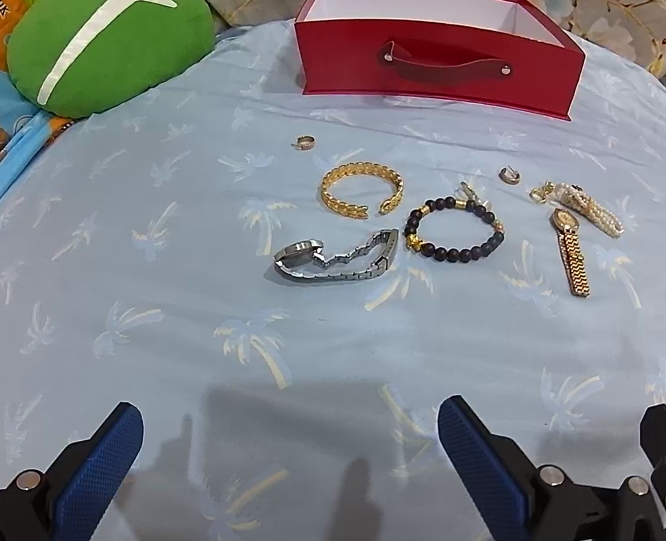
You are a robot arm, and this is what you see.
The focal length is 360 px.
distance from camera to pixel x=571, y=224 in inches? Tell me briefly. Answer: Along the camera's viewing axis, pixel x=571, y=224 is 9.0 in out.
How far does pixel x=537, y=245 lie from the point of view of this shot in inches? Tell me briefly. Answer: Pixel x=537, y=245 lies at roughly 8.8 in from the camera.
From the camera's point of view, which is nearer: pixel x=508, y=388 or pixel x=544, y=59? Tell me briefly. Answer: Comparing pixel x=508, y=388 with pixel x=544, y=59, the nearer to the camera is pixel x=508, y=388.
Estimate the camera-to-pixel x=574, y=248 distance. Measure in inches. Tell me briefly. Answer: Pixel x=574, y=248 has a depth from the camera of 8.5 in.
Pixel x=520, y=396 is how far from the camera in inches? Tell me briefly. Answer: Seen from the camera, pixel x=520, y=396 lies at a depth of 6.3 in.
